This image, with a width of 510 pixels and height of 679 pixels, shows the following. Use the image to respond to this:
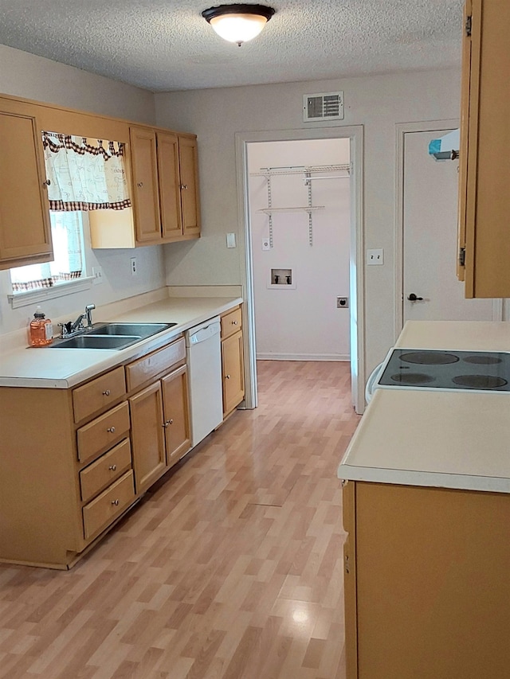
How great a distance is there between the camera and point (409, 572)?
1.77m

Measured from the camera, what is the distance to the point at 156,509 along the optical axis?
366 cm

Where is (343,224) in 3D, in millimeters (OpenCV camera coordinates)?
(851, -1099, 6594)

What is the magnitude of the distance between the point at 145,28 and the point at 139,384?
1.75m

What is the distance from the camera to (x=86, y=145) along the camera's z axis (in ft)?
12.3

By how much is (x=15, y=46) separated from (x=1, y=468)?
2127mm

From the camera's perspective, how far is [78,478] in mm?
3008

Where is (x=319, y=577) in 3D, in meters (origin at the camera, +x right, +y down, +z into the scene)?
(0.27, 1.01, 2.91)

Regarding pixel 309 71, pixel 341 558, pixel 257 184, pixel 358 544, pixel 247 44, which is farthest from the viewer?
pixel 257 184

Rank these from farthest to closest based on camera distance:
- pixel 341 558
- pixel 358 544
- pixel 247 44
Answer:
pixel 247 44, pixel 341 558, pixel 358 544

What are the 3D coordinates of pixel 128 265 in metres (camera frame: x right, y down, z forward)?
(-0.88, -0.52, 4.79)

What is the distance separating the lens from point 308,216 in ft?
21.9

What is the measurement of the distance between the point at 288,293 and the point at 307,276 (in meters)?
0.26

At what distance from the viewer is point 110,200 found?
159 inches

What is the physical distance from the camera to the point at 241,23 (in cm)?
309

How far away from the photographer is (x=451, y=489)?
1.69 metres

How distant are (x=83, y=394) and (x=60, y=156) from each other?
1316mm

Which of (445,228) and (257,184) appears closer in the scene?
(445,228)

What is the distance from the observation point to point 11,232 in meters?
3.07

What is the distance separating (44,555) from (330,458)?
188 centimetres

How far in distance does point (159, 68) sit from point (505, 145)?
299 cm

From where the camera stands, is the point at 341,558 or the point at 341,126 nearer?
the point at 341,558

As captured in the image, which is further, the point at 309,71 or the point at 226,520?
the point at 309,71
